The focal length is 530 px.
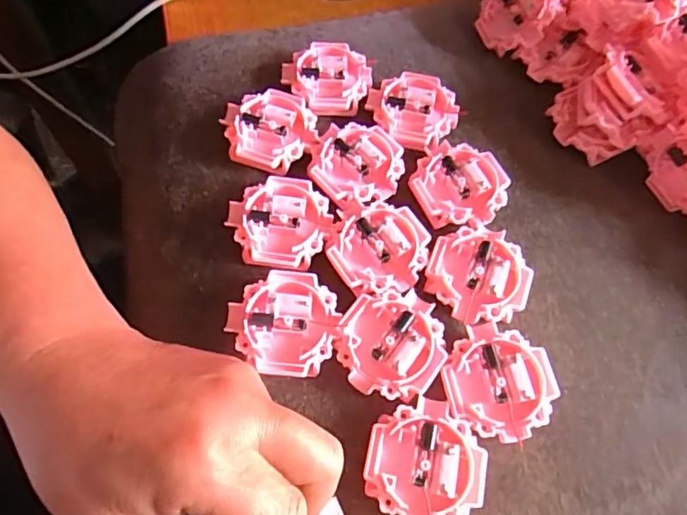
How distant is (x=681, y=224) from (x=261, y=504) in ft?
0.94

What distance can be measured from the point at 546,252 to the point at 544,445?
106 mm

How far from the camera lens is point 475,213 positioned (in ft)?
0.97

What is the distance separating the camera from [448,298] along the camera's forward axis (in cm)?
27.0

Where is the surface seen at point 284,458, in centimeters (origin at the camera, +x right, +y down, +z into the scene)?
(-2.2, 7.4, 19.4)

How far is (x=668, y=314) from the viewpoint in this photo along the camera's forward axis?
0.28 meters

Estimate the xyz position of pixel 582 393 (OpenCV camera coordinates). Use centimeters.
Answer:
(12.0, 6.8, 26.5)

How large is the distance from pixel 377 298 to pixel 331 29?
205mm

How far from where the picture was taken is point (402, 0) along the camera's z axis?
15.36 inches

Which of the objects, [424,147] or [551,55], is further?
[551,55]

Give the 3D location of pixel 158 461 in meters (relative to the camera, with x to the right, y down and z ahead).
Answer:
(-0.060, 0.066, 0.171)

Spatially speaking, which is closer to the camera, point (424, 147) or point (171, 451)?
point (171, 451)

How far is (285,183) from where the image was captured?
0.29m

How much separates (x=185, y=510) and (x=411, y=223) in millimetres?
178

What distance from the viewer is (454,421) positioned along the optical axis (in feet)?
0.80

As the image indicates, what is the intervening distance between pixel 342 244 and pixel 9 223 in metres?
0.16

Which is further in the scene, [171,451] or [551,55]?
[551,55]

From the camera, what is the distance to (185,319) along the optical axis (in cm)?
27.1

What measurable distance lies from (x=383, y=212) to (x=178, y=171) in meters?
0.12

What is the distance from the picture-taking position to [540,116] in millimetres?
339

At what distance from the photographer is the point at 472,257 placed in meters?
0.28

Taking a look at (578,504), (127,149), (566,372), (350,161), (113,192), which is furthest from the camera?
(113,192)

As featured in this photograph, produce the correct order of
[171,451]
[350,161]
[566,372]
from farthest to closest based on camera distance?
[350,161] → [566,372] → [171,451]
